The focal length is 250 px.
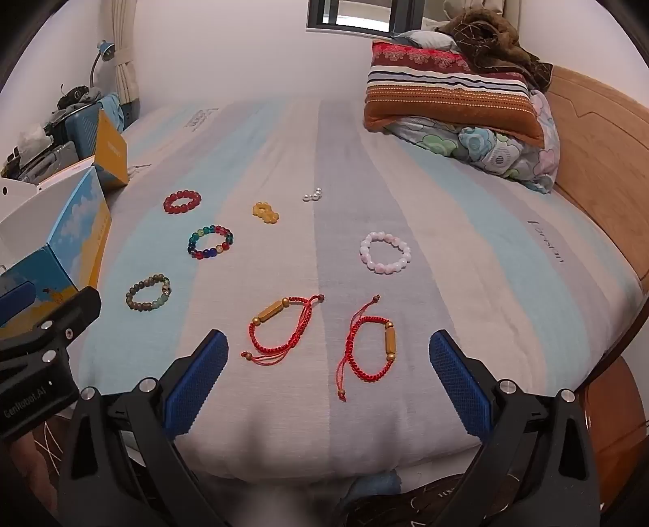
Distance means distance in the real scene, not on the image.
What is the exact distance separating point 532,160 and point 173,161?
1.133 meters

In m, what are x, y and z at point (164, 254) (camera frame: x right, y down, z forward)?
(-0.233, -0.014, 0.292)

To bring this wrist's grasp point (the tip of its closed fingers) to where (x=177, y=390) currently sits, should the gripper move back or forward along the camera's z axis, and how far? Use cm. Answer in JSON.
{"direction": "back", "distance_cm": 6.9}

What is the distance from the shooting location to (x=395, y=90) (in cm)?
70.5

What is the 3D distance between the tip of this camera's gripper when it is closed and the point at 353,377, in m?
0.108

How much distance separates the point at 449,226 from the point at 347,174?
24.7 centimetres

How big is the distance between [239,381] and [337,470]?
0.386ft

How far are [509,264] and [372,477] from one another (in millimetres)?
370

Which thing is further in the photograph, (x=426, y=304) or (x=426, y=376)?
(x=426, y=304)

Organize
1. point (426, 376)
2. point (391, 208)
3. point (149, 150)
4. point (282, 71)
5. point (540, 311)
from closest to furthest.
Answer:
point (426, 376) < point (540, 311) < point (391, 208) < point (149, 150) < point (282, 71)

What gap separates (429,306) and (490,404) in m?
0.229

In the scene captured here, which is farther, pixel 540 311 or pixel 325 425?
pixel 540 311

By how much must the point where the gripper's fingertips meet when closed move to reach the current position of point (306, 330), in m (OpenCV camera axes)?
(-0.026, 0.028, 0.112)

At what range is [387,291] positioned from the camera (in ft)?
0.942

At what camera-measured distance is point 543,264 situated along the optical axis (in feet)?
1.130

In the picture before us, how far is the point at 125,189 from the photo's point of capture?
16.93 inches

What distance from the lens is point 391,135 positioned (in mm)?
844

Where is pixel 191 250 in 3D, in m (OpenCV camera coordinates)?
(-0.187, -0.019, 0.296)

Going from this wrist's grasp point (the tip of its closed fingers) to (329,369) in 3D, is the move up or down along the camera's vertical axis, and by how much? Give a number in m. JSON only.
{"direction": "down", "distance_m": 0.059}

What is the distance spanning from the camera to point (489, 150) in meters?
0.634

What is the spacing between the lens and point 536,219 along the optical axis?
47.0 centimetres

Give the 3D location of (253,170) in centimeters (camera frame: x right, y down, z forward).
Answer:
(-16.8, -20.3, 49.8)

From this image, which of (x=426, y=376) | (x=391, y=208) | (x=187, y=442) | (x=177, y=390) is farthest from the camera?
(x=391, y=208)

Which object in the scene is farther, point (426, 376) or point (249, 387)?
point (426, 376)

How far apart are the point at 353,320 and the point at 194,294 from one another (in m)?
0.181

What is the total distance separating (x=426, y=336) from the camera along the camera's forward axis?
0.246 meters

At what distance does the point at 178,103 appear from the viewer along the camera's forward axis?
3.173ft
